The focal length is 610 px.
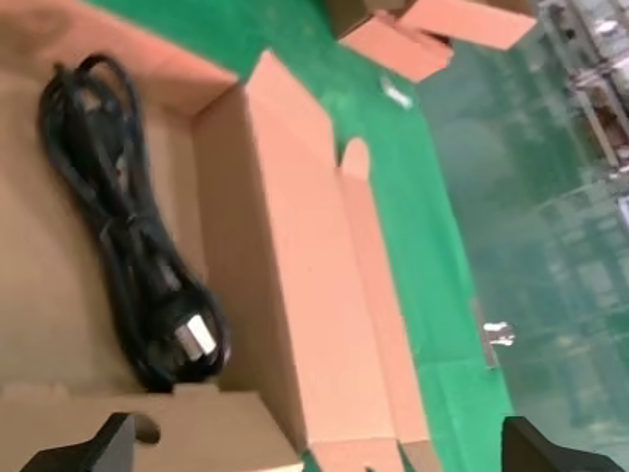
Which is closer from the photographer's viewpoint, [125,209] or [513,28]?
[125,209]

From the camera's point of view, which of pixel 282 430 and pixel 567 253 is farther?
pixel 567 253

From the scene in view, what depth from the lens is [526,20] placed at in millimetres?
686

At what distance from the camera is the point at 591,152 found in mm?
4573

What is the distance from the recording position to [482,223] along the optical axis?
2.507 metres

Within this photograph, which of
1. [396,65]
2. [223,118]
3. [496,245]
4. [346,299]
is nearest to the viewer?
[223,118]

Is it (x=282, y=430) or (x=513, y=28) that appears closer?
(x=282, y=430)

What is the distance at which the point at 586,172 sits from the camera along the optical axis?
13.789 ft

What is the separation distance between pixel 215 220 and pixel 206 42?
0.172 metres

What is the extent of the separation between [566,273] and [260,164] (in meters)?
2.963

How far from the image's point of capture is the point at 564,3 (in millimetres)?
5099

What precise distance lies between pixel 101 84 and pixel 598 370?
293.2cm

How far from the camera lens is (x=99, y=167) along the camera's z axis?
1.026 feet

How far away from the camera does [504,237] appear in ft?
8.627

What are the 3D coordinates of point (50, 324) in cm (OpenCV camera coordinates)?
(-12.9, 4.3, 29.4)

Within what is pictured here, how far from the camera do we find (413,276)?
586mm

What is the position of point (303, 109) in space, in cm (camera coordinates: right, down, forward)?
(-0.9, -10.4, 49.3)

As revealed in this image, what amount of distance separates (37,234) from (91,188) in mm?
36

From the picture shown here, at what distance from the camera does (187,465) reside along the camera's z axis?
0.265m

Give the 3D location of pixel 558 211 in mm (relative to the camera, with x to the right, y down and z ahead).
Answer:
(1341, -139, 3351)

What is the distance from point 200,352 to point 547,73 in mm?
4794

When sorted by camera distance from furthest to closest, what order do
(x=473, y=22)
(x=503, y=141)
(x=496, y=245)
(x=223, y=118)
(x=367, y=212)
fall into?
(x=503, y=141), (x=496, y=245), (x=473, y=22), (x=367, y=212), (x=223, y=118)

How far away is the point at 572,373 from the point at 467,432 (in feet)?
7.378
